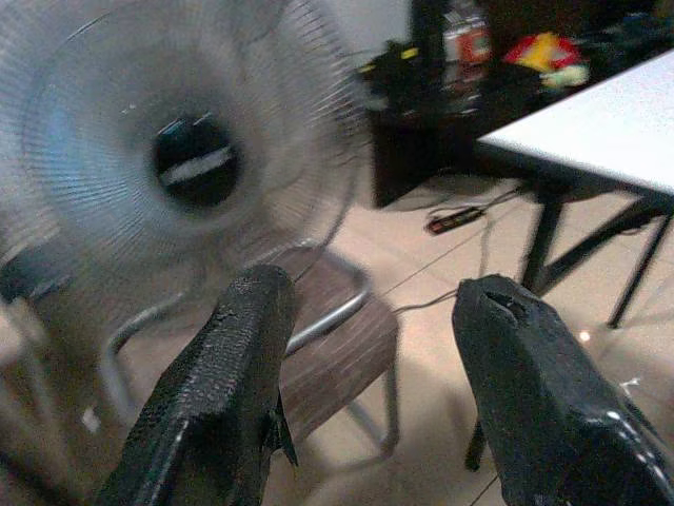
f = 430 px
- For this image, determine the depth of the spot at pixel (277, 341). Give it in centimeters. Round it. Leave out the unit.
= 8
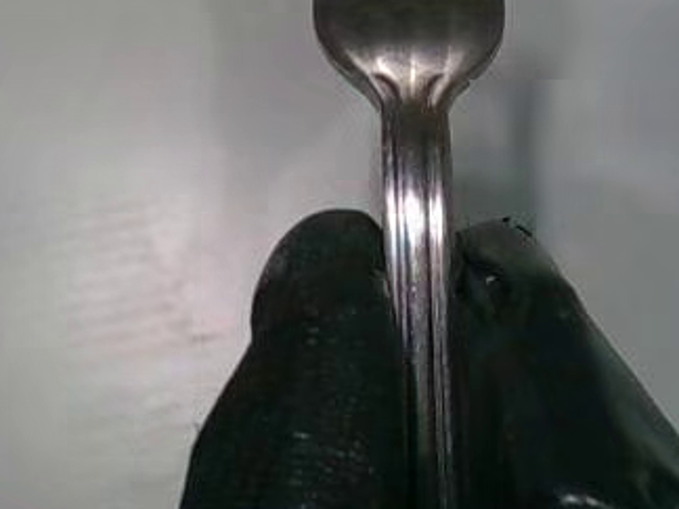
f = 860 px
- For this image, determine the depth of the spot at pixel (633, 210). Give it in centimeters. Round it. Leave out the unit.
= 14
